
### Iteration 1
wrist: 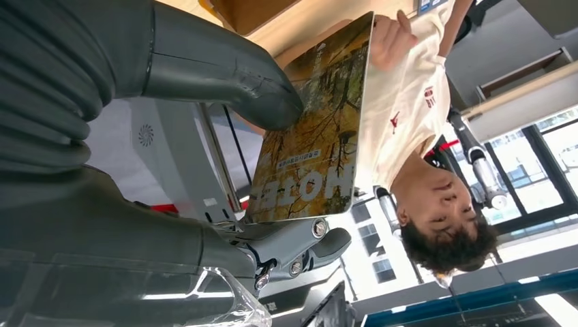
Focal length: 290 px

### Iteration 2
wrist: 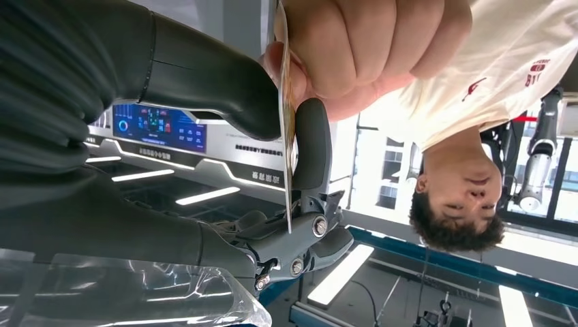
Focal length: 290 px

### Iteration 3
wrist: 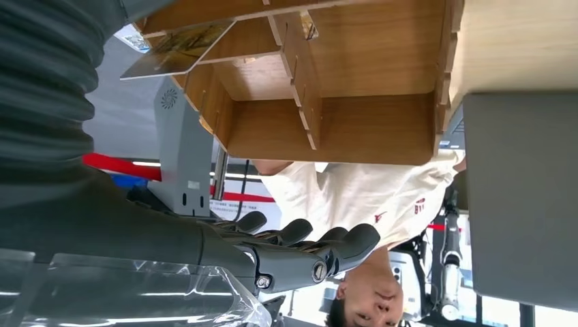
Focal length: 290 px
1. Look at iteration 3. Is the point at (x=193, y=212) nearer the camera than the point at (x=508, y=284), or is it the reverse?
The point at (x=508, y=284)
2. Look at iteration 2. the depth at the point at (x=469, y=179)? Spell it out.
Two feet
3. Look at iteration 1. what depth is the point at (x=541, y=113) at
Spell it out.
Eight feet
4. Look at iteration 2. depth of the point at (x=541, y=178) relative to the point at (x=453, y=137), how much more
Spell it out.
Three feet
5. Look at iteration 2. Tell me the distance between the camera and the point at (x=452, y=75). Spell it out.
Two feet
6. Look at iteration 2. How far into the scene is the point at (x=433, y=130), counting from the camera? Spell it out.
Two feet
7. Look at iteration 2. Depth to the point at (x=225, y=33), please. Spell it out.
Four feet
